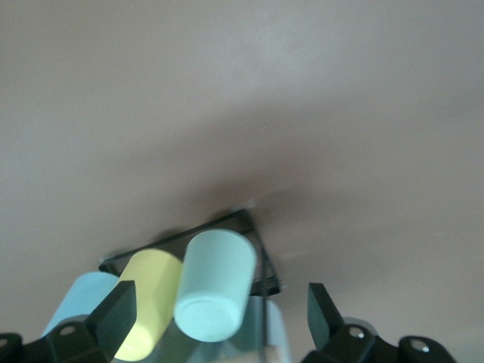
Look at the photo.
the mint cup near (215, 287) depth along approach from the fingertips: 3.1 inches
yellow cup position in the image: (151, 292)
